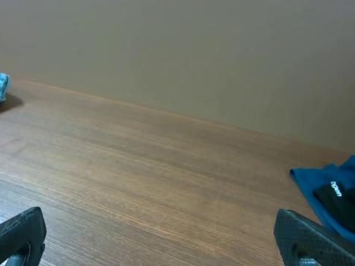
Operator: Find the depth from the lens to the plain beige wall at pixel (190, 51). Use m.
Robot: Around 0.565 meters.
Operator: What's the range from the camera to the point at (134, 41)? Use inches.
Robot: Around 23.2 inches.
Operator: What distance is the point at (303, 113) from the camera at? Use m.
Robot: Around 0.564 meters.
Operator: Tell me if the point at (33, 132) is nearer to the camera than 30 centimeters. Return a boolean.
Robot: False
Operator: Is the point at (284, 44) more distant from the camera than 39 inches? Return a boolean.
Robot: False
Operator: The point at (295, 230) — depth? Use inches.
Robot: Around 3.3 inches.
